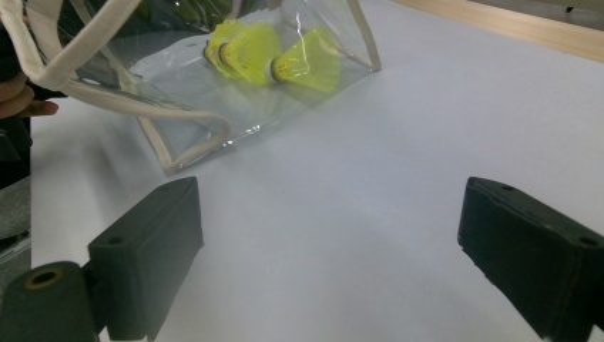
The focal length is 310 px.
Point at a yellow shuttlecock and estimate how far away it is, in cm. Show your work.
Location: (306, 67)
Opposite edges: (302, 85), (316, 27)
Apparent size = √((316 − 302)² + (85 − 27)²) = 60 px
True size ≈ 5.8 cm
Depth = focal length × true size ÷ apparent size = 310 × 5.8 ÷ 60 = 30.0 cm
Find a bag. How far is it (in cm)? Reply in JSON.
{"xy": [212, 67], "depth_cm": 39.8}
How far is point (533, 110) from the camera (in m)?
0.259
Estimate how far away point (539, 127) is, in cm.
24.5
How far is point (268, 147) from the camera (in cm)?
28.4
